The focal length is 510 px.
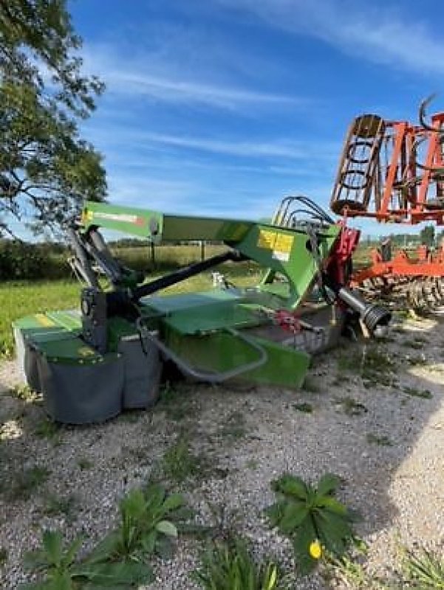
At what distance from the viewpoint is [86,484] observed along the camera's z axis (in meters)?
2.74

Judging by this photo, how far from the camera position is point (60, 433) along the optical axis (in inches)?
129

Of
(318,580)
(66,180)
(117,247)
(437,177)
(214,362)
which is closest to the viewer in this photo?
(318,580)

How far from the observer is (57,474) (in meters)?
2.84

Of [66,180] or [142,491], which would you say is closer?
[142,491]

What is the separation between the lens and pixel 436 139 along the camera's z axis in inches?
249

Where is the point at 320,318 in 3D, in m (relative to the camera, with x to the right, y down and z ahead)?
(0.94, 0.22, 4.83)

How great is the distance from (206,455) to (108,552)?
98 cm

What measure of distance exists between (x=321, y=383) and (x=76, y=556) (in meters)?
2.59

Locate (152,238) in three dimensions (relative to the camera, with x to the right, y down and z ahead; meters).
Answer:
(-0.45, -0.37, 3.32)

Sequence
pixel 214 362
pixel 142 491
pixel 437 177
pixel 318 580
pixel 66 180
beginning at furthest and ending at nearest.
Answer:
pixel 66 180 > pixel 437 177 > pixel 214 362 > pixel 142 491 > pixel 318 580

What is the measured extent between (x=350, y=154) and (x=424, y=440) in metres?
4.21

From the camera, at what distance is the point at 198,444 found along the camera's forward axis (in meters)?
3.17

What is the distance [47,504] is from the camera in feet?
8.39

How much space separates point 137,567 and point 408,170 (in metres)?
5.83

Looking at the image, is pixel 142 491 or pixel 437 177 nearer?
pixel 142 491

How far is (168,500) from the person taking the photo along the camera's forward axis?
2469mm

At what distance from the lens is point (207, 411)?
11.9ft

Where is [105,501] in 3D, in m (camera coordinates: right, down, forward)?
(-0.59, 1.05, 2.59)

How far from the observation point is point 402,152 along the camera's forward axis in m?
6.50

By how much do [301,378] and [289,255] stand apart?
96cm

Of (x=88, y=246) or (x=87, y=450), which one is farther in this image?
(x=88, y=246)

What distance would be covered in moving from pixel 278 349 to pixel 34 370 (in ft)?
5.90
